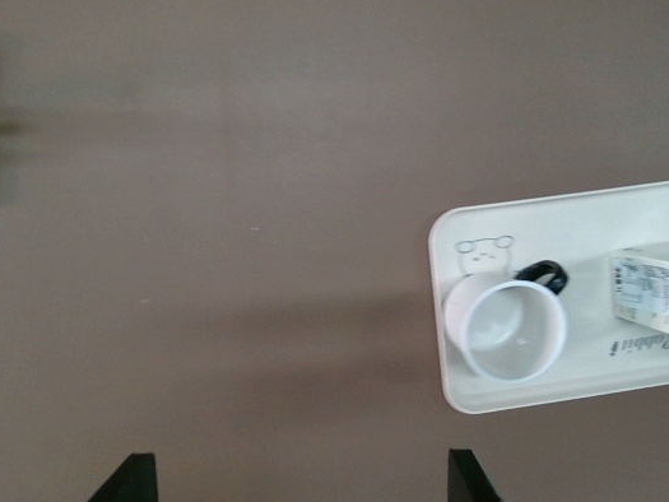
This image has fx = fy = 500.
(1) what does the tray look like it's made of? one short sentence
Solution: it looks like it's made of plastic.
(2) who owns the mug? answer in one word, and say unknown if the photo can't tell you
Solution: unknown
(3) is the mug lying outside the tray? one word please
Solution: no
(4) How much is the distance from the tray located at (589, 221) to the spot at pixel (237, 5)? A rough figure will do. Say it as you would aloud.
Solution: forty-one centimetres
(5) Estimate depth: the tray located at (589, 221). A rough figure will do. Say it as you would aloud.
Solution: fifty-one centimetres
